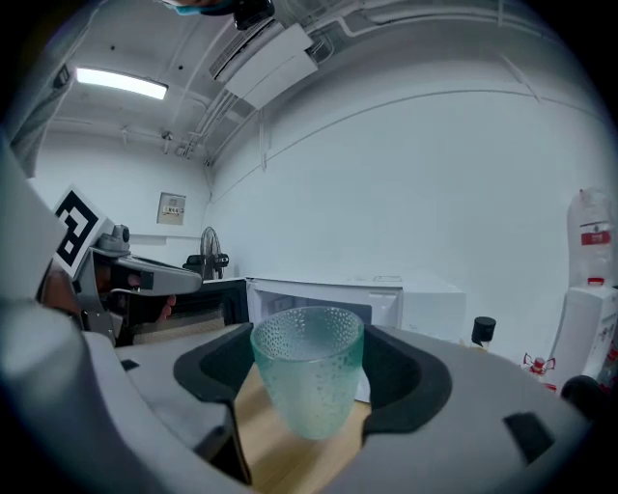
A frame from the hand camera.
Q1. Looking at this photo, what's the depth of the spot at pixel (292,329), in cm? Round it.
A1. 11

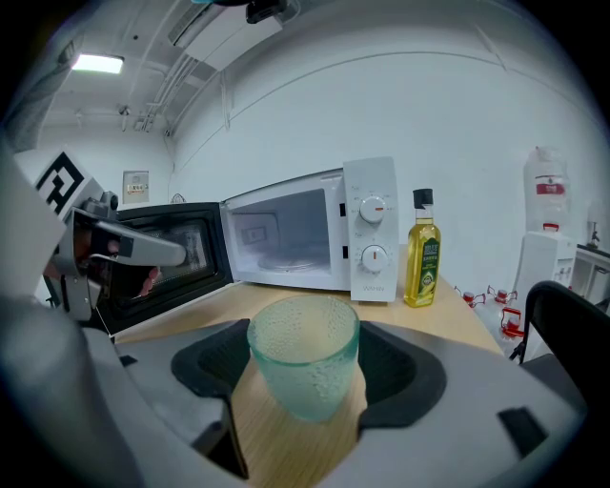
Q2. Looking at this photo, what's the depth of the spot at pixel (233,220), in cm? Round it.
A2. 38

